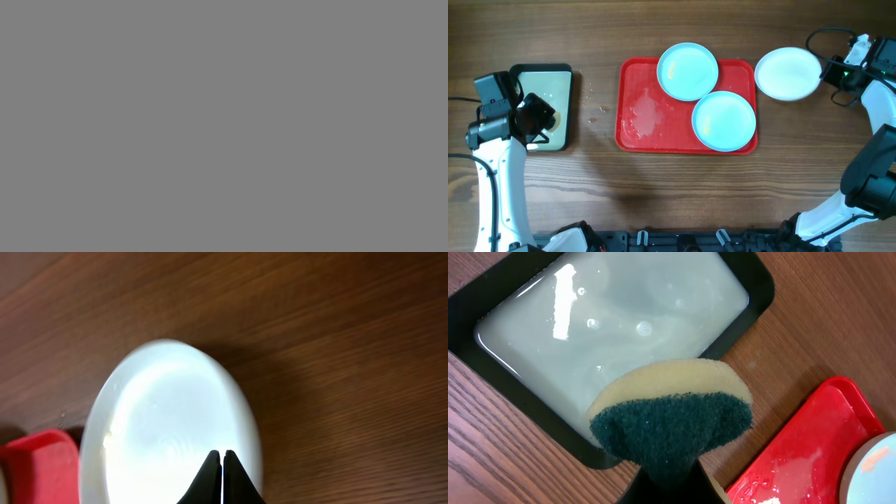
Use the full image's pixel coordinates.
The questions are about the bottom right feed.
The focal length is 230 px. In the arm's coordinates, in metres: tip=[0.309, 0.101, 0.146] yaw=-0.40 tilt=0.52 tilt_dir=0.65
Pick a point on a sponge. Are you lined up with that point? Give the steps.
Sponge: at (672, 420)
Going straight down, the gripper lands at: (670, 459)
Offset right in the image ≈ -0.007 m
Offset up in the image ≈ 0.022 m
Image right, in the arm's axes = (cos(yaw), sin(yaw)) = (cos(-0.40), sin(-0.40)) = (0.921, -0.389)
Image up, in the arm's axes = (-sin(yaw), cos(yaw)) = (0.389, 0.921)
Move = offset right × image right + offset up × image up = -0.007 × (0.921, -0.389) + 0.022 × (0.389, 0.921) = (0.002, 0.023) m
Target = tip + move = (0.309, 0.101) + (0.002, 0.023) = (0.311, 0.124) m
Length of the move = √(0.002² + 0.023²) = 0.023 m
Lined up (within 0.02 m)? 0.023 ≥ 0.02, so no
